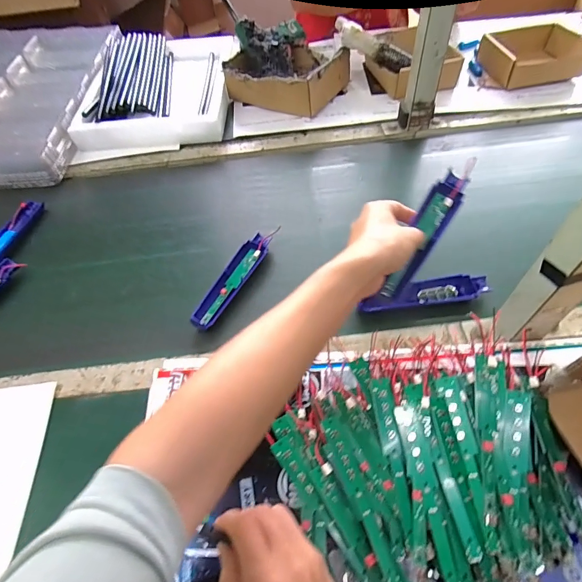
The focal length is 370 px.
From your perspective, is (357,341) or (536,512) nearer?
(536,512)

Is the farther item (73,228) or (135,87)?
(135,87)

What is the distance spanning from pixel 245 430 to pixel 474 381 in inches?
8.97

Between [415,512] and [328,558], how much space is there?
0.089m

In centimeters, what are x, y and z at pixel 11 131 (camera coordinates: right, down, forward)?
(-61.4, -35.0, 82.8)

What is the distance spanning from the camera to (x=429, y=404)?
0.329 metres

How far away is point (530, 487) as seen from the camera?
0.312 m

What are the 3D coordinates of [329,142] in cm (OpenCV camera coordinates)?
(7.4, -28.3, 71.1)

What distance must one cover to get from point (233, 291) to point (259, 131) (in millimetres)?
385

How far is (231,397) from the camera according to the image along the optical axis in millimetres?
233

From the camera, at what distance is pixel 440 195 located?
0.422 m

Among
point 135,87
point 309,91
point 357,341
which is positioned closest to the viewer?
point 357,341

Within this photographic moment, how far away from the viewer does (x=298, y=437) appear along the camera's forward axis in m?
0.360

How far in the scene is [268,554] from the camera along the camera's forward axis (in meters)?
0.260

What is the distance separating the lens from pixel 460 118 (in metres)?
0.718

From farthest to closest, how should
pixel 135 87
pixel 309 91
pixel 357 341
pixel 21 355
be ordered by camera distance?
1. pixel 135 87
2. pixel 309 91
3. pixel 21 355
4. pixel 357 341

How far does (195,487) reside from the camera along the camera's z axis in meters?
0.211

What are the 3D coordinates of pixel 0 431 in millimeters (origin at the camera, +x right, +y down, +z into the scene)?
(-320, 156, 404)

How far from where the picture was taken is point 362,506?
316 millimetres

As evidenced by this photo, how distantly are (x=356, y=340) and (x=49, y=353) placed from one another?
1.449 feet

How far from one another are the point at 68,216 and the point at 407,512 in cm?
66.7

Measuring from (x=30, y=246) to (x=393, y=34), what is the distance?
84.6cm
